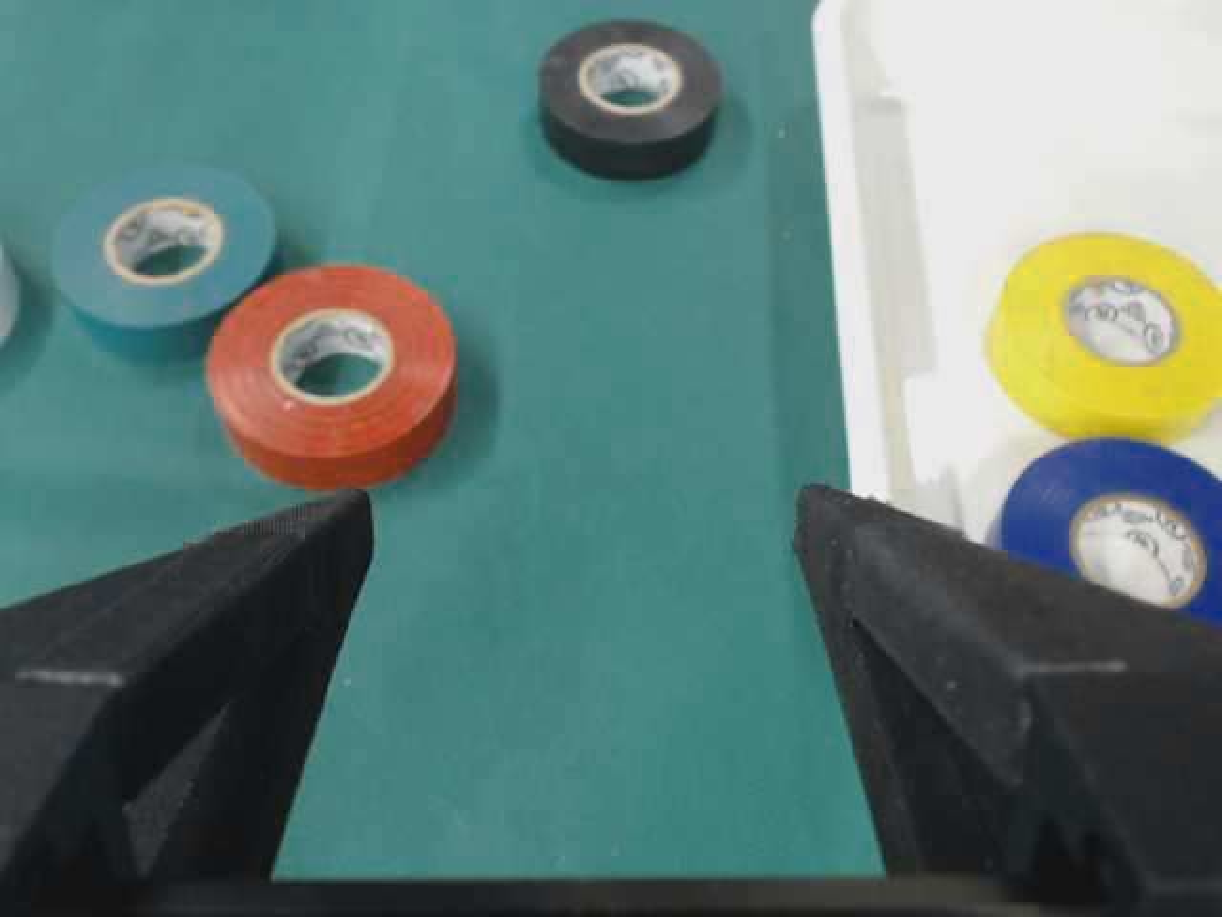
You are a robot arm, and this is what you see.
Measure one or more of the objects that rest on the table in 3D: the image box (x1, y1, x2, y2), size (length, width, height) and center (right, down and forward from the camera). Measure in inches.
black tape roll: [540, 21, 722, 178]; [2.5, 2.5, 0.7]; [0.2, -5.0, 17.6] in

